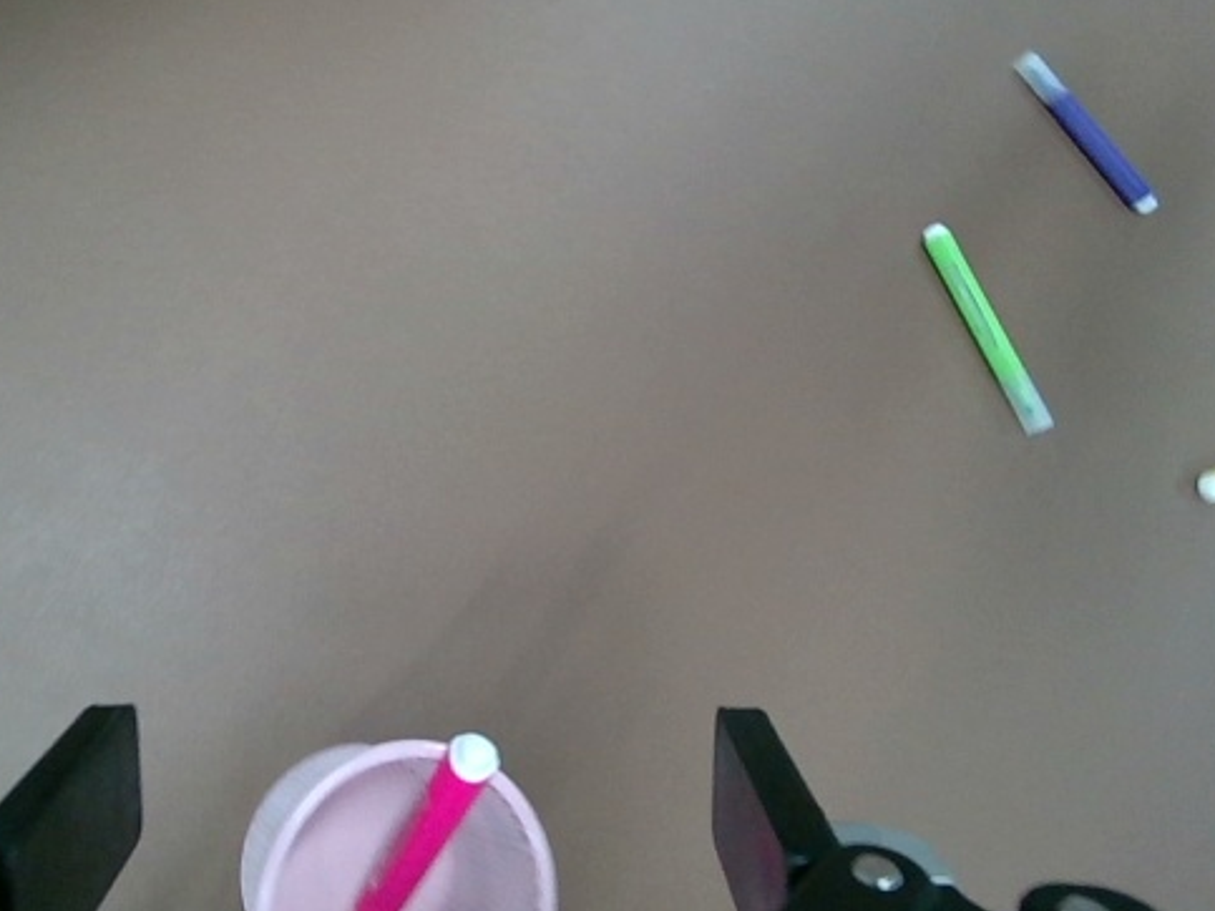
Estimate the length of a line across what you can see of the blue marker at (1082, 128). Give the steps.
Real size ≈ 13.4 cm
Endpoints: (1023, 57), (1152, 212)
Apparent size = sqrt((1152 - 1023)^2 + (212 - 57)^2) = 202 px
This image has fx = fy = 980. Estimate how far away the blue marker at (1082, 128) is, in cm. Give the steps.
Depth = focal length * real size / apparent size = 980 * 13.4 / 202 = 65.0 cm
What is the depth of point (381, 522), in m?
0.41
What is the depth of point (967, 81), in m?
0.64
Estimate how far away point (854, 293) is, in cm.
54.4
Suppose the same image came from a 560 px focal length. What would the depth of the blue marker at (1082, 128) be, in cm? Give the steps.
Depth = focal length * real size / apparent size = 560 * 13.4 / 202 = 37.1 cm
